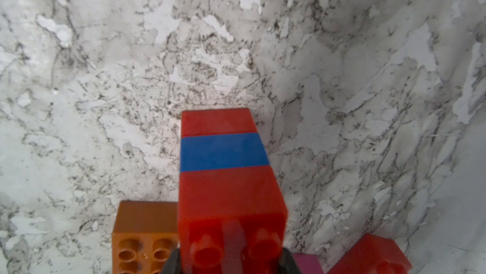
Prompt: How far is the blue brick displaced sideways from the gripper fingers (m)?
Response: It's 0.004 meters left.

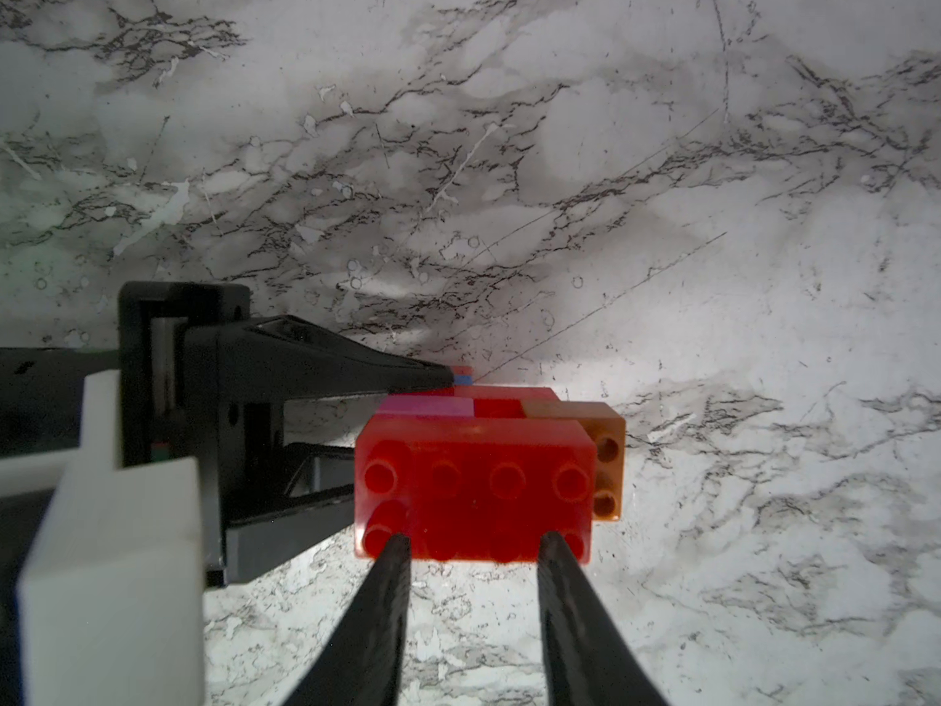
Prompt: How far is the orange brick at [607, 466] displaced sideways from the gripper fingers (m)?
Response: It's 0.039 meters right.

